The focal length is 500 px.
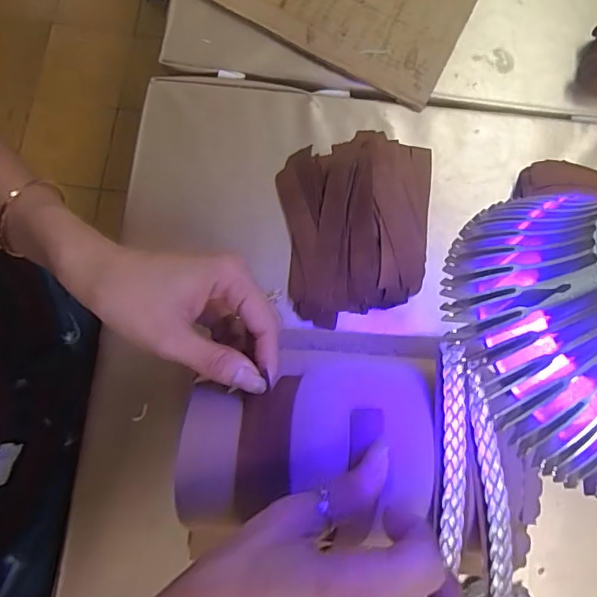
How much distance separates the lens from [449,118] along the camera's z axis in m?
0.409

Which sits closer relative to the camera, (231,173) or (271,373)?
(271,373)

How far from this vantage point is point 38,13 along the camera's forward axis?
1.373 m

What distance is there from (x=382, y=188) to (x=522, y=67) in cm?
19.1

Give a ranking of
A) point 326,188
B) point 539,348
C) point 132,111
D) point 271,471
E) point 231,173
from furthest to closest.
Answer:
point 132,111 → point 231,173 → point 326,188 → point 271,471 → point 539,348

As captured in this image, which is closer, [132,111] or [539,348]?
[539,348]

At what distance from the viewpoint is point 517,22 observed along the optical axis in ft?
1.362

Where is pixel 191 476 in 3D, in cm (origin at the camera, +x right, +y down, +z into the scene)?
(-5.5, 9.2, 29.5)

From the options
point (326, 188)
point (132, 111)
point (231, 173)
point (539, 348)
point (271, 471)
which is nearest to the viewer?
point (539, 348)

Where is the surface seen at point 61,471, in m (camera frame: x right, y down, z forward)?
(-0.190, 0.137, 0.462)

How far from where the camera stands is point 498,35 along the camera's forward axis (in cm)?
41.5

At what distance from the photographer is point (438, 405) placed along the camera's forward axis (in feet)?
0.961

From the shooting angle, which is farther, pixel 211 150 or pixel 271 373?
pixel 211 150

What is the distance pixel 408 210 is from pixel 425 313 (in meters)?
0.085

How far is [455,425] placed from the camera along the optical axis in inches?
11.28

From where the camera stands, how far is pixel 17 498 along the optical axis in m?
0.441

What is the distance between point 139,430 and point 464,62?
0.406 m

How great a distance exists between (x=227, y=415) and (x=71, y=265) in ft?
0.391

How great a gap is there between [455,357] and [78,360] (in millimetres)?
324

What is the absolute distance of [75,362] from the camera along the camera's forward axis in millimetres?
464

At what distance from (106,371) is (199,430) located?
14.5cm

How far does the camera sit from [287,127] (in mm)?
419

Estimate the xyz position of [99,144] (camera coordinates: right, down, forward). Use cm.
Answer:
(-43.6, -34.8, 113.1)
